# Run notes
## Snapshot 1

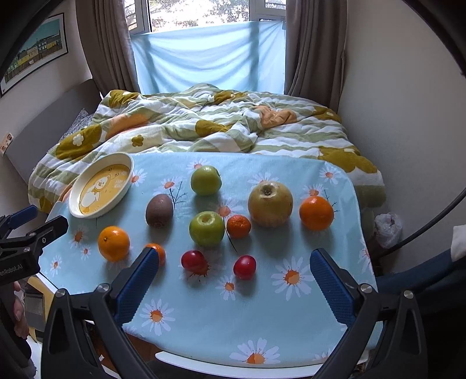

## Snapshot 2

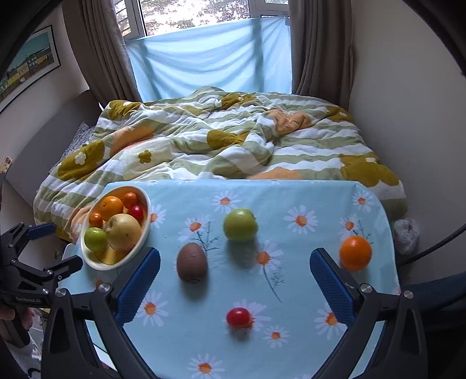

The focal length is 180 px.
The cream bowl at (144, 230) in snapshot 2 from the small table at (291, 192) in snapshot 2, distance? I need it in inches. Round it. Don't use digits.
eleven inches
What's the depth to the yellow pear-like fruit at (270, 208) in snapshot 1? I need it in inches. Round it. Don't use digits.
ten inches
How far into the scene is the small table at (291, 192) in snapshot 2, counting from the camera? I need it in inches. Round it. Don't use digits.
fourteen inches
